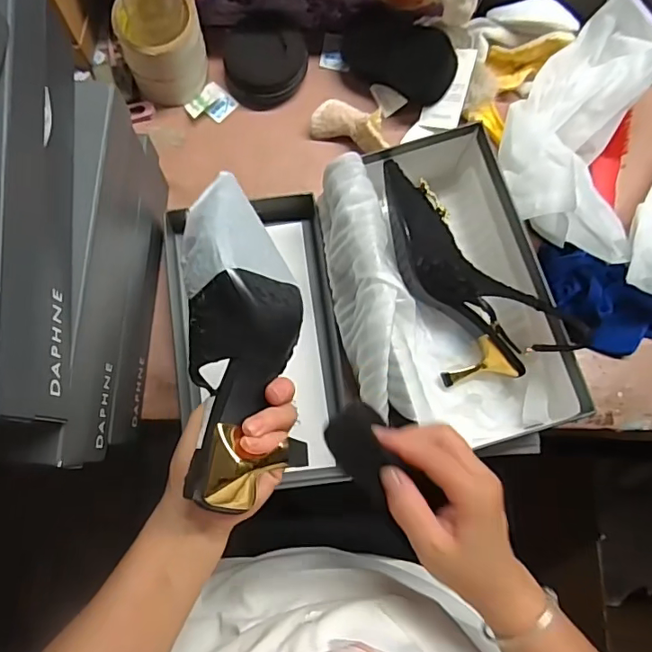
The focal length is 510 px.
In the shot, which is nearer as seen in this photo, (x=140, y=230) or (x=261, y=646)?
(x=261, y=646)

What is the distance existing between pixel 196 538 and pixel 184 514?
18 mm

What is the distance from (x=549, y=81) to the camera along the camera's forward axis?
0.59 meters

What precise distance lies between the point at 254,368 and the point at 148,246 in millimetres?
240

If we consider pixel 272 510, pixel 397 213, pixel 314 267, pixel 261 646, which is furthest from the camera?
pixel 272 510

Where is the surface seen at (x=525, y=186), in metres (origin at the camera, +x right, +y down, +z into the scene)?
(0.182, -0.125, 0.511)

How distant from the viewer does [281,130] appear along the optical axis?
0.62m

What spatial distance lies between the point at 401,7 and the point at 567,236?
1.019 feet

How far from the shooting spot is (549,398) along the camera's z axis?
515mm

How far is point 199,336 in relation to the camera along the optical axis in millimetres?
341

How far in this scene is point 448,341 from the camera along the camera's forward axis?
555mm

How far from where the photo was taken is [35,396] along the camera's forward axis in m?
0.30

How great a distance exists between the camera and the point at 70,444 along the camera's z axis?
0.35 metres

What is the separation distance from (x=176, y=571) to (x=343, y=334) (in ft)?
0.88

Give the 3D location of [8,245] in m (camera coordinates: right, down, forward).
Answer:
(-0.181, -0.044, 0.280)

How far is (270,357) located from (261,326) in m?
0.03

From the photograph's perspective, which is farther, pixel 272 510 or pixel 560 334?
pixel 272 510

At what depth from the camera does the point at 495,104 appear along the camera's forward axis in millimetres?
631

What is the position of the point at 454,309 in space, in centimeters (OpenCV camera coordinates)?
(12.5, -1.2, 52.8)

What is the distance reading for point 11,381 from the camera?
0.884 ft

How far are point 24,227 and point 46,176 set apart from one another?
0.165ft

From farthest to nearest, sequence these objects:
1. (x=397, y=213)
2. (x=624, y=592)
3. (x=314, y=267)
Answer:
1. (x=624, y=592)
2. (x=314, y=267)
3. (x=397, y=213)

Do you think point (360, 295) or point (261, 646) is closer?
point (261, 646)
